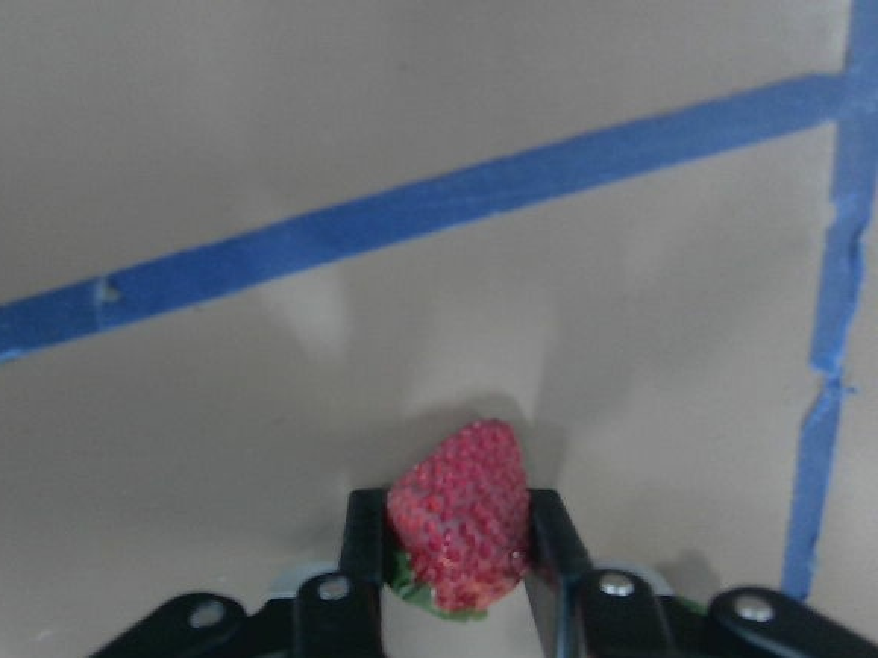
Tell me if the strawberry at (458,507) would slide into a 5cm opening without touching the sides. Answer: yes
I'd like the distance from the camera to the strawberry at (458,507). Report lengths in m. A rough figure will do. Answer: It's about 0.13m away.
